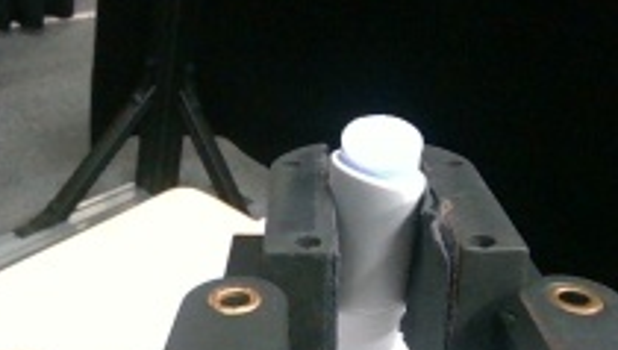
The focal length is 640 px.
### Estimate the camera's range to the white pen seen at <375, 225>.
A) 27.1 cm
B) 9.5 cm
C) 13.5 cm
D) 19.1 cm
B) 9.5 cm

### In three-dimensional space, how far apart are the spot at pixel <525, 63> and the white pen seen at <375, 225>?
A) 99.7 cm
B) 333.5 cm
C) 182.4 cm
A) 99.7 cm

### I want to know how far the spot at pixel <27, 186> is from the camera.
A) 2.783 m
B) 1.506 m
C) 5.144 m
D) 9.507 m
B) 1.506 m

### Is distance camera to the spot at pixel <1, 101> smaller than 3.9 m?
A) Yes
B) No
A) Yes

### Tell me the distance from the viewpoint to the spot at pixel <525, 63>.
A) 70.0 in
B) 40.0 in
B) 40.0 in

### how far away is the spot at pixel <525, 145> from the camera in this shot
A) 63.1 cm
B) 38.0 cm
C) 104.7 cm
C) 104.7 cm

